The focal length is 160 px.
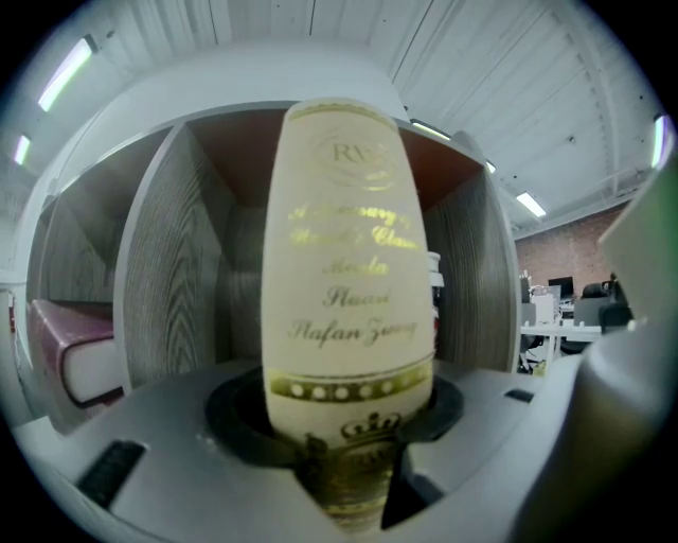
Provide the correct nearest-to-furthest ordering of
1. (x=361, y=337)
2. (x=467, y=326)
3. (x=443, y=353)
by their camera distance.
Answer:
(x=361, y=337)
(x=467, y=326)
(x=443, y=353)

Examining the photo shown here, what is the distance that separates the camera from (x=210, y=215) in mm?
119

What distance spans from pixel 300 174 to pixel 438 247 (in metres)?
0.168

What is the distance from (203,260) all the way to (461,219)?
0.243 metres

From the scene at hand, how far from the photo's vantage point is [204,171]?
3.83 inches

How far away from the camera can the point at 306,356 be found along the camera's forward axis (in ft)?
0.124

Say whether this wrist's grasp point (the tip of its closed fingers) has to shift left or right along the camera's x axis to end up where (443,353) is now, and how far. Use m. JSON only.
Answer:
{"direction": "right", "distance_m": 0.102}

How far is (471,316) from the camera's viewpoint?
11.6 cm

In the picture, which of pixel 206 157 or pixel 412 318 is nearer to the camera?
pixel 412 318

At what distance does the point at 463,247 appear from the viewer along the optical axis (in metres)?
0.129

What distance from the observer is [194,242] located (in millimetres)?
103

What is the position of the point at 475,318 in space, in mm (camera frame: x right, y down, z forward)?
(120, 42, 112)

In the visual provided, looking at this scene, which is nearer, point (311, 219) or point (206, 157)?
point (311, 219)

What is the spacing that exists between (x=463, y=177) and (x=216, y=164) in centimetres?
22.4

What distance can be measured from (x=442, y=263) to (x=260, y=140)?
201mm

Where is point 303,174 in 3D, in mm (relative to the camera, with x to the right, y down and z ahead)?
(-11, -31, 45)

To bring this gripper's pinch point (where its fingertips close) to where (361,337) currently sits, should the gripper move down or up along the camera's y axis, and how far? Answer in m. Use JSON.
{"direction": "up", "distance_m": 0.036}

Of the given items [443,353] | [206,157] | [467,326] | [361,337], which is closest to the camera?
[361,337]

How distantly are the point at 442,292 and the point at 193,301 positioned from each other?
234 mm

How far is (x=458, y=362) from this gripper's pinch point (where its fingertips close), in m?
0.113

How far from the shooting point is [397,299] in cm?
4.4

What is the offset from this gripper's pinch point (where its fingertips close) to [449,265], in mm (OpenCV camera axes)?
(106, -59, 34)

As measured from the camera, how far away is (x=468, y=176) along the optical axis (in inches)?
4.39

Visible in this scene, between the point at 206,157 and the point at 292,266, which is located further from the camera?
the point at 206,157

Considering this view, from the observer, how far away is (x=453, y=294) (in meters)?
0.137

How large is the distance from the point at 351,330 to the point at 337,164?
1.94 inches

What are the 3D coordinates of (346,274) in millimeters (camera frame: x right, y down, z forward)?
(2, 1, 41)
